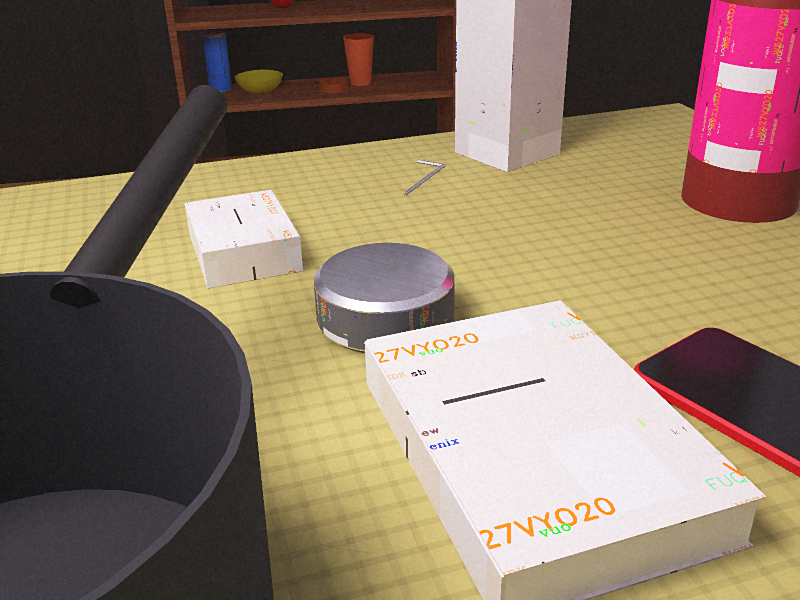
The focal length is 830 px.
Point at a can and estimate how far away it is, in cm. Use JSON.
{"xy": [382, 292], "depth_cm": 47.9}
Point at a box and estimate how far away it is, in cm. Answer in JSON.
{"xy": [243, 238], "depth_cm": 56.2}
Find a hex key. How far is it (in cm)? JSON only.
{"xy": [426, 177], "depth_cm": 71.9}
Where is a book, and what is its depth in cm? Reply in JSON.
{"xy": [554, 457], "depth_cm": 36.2}
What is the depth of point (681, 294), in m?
0.54
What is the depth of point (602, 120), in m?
0.85
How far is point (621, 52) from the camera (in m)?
3.17
